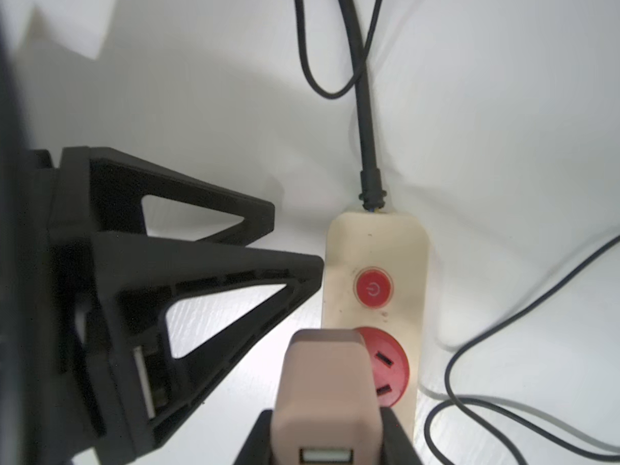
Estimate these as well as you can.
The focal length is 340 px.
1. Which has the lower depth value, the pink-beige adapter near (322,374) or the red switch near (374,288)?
pink-beige adapter
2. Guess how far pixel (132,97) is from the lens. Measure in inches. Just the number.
8.2
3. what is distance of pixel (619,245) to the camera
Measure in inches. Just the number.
6.3
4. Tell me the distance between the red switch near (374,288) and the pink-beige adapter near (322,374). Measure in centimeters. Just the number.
7.7
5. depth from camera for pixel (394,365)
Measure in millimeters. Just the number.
154
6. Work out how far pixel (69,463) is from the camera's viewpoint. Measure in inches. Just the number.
4.1
